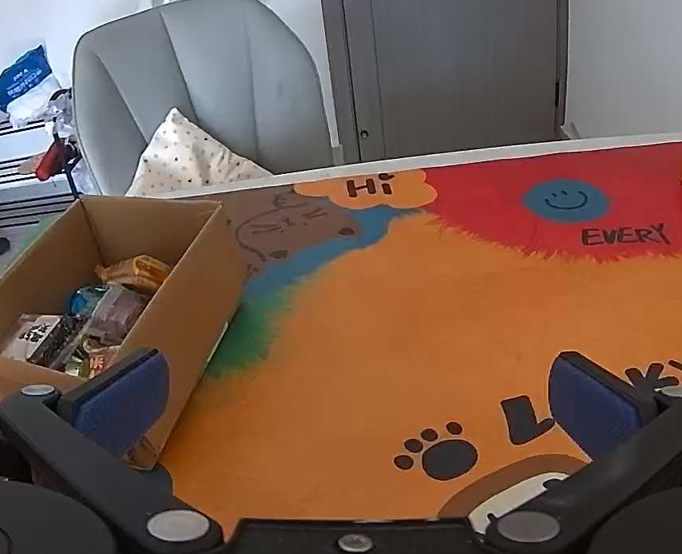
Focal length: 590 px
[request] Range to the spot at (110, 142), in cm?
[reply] approx. 94.2 cm
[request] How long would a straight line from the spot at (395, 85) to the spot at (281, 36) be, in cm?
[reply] approx. 109.1 cm
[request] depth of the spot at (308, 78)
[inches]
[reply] approx. 41.4 in
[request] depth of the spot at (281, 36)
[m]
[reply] approx. 1.035 m
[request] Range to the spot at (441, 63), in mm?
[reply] approx. 2008 mm
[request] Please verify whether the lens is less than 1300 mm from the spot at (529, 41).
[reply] no
